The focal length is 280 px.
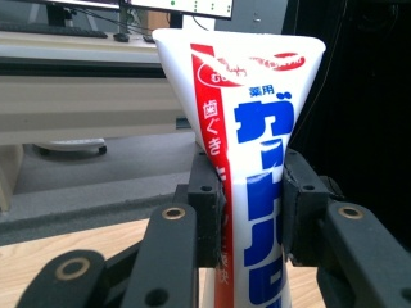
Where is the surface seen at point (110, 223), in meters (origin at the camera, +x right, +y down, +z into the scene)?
(-0.428, 0.319, 1.283)

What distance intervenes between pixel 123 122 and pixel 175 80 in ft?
4.377

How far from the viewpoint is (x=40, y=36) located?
116.1 centimetres

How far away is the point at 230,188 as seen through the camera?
85 millimetres

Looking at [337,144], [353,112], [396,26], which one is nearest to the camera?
[396,26]

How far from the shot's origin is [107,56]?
116.4 cm

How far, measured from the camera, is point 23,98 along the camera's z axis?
1.140 m

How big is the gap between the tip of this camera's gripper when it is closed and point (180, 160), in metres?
1.781

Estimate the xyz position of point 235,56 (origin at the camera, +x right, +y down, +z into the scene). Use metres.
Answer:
(0.009, -0.029, 0.084)

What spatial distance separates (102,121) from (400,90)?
1.300 meters

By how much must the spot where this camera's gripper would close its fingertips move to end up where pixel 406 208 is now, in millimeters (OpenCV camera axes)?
(825, 220, 1009)

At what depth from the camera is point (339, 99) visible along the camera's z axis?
4.479ft

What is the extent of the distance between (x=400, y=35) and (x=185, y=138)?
5.004 ft

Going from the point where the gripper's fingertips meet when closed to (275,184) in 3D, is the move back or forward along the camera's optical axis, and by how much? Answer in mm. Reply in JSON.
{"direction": "back", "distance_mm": 26}

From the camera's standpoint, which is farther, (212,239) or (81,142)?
(81,142)

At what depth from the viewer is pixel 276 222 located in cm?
8.9

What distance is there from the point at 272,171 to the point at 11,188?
1.643m

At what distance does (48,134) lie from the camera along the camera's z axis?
124.2 centimetres

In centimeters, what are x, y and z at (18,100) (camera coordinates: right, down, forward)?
(-74.6, -21.3, 113.6)

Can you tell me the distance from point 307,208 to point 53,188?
1634 mm

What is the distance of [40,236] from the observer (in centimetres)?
117.4

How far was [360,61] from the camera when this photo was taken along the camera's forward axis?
1259 mm

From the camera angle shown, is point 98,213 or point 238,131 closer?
point 238,131

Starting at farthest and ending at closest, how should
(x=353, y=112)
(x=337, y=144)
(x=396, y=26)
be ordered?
1. (x=337, y=144)
2. (x=353, y=112)
3. (x=396, y=26)

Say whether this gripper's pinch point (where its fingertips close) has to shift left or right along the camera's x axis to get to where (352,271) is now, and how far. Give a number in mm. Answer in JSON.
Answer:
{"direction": "right", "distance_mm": 16}

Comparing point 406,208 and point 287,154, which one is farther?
point 406,208

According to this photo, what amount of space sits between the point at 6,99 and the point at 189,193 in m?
1.318
